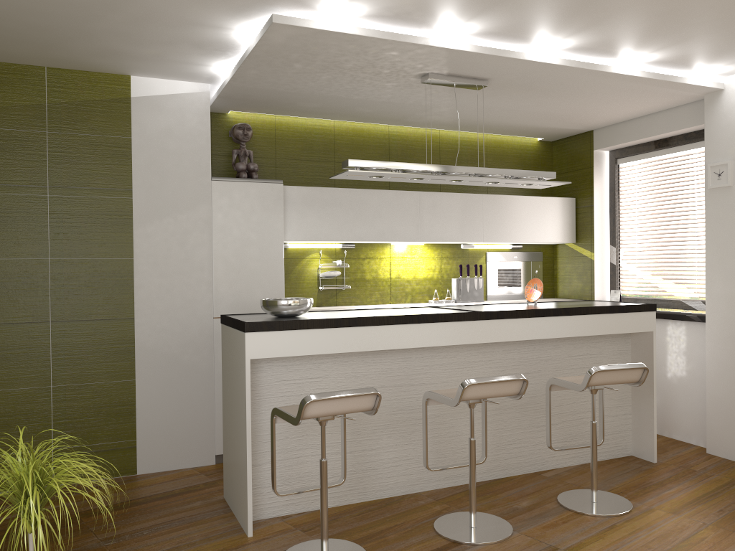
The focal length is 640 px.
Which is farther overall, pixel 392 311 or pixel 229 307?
pixel 229 307

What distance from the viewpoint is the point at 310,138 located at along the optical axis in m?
5.39

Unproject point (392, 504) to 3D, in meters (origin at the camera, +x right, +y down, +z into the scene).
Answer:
(0.15, 1.37, 3.80)

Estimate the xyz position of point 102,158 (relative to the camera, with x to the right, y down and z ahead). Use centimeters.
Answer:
(-179, -79, 430)

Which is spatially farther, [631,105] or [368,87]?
[631,105]

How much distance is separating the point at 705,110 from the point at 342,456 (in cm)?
368

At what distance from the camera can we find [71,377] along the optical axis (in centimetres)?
423

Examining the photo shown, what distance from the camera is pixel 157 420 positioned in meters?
4.45

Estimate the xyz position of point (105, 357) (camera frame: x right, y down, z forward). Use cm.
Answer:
(-177, 56, 431)

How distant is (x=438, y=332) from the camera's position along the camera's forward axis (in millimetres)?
3811

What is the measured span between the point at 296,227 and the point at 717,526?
3.38m

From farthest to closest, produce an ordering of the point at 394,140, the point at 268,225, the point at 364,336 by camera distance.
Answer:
the point at 394,140 → the point at 268,225 → the point at 364,336

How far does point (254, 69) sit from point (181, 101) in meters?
0.80

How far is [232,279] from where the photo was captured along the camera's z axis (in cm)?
466

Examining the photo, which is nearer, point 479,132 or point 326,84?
point 326,84

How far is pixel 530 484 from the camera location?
162 inches

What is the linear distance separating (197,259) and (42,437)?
153 cm

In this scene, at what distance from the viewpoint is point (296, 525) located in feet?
11.5

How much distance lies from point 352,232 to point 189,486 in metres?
2.27

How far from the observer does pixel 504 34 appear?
369 cm

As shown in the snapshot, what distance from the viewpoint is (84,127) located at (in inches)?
167

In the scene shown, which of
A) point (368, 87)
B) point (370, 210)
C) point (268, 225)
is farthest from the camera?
point (370, 210)

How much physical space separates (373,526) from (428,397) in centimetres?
77
